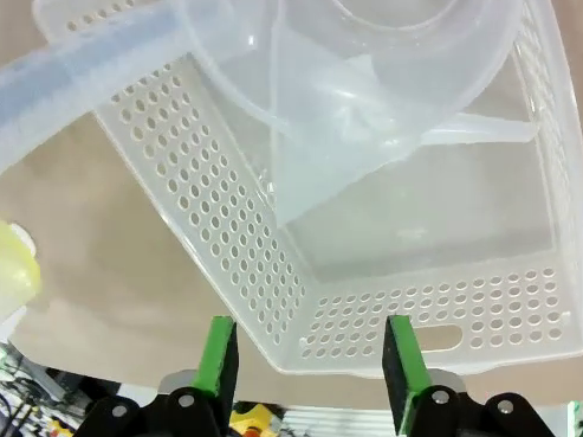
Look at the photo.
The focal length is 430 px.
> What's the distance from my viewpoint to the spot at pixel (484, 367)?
Maybe 8.6 inches.
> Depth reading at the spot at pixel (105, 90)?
The spot at pixel (105, 90) sits about 5.7 inches away.
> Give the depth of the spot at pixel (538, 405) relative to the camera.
It's roughly 13.2 inches from the lens.
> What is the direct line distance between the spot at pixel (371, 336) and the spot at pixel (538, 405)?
Best guess: 8.6 inches.
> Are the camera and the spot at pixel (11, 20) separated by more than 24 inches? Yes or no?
no
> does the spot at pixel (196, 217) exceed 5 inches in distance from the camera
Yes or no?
yes
